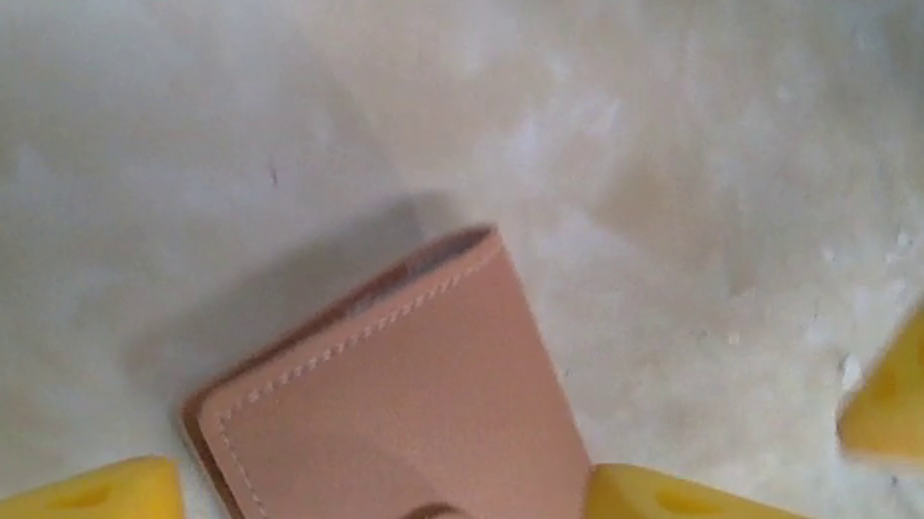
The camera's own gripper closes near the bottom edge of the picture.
| the card holder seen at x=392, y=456 depth along approach from the jaw tips | 1.7 in |
